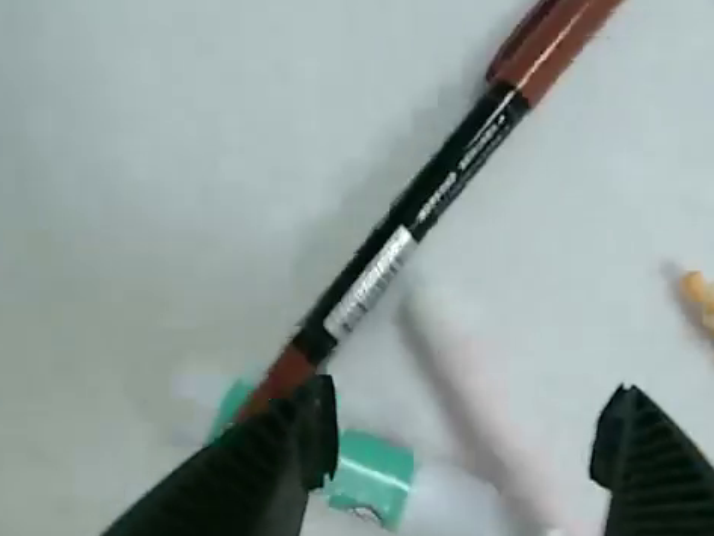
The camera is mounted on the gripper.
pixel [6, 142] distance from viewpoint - 17.6 centimeters
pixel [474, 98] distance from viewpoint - 17.2 centimeters
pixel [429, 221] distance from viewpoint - 16.5 centimeters
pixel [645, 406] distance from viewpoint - 12.4 centimeters
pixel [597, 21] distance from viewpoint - 16.5 centimeters
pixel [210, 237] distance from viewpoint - 17.7 centimeters
